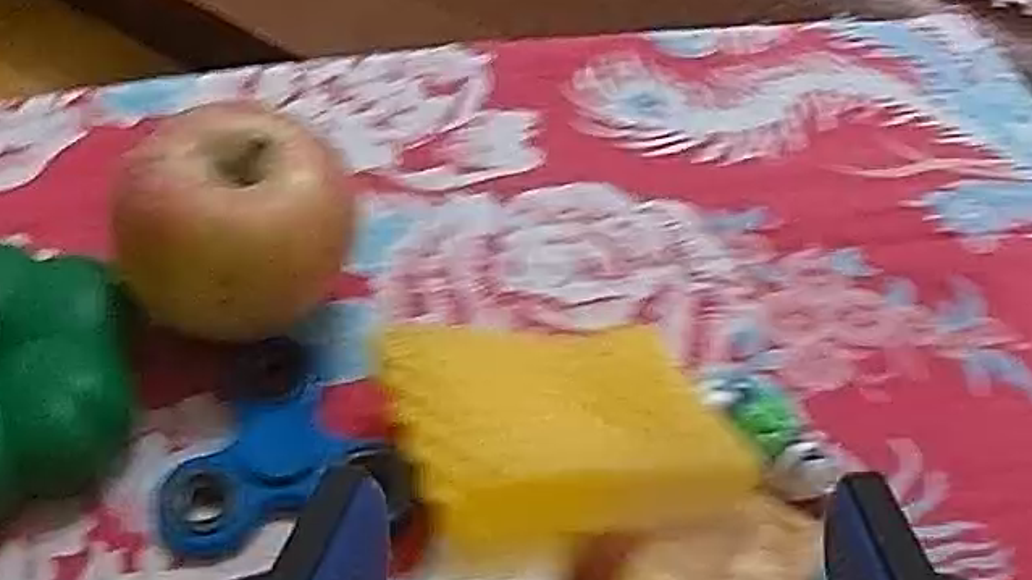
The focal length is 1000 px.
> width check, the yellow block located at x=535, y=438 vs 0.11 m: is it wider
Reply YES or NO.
NO
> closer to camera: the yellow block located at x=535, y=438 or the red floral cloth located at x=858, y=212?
yellow block
